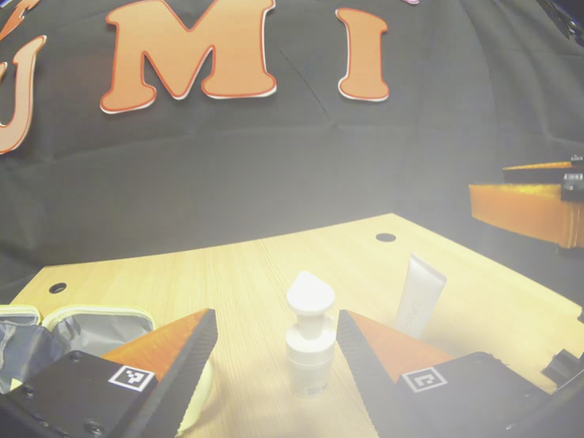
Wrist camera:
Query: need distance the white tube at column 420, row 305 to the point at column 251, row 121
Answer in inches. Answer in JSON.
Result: {"result_in": 20.4}
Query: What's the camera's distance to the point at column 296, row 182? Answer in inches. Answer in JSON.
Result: {"result_in": 25.2}
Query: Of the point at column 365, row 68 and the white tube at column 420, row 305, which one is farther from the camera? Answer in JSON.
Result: {"result": "point at column 365, row 68"}
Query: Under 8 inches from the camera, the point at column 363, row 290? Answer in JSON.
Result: {"result": false}
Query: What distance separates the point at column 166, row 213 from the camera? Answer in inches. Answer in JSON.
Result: {"result_in": 21.1}
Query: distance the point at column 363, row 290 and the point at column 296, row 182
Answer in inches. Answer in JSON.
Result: {"result_in": 13.7}
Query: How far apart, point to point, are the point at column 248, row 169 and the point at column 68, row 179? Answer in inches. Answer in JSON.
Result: {"result_in": 17.4}
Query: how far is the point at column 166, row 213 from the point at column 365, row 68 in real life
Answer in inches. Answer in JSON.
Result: {"result_in": 26.6}
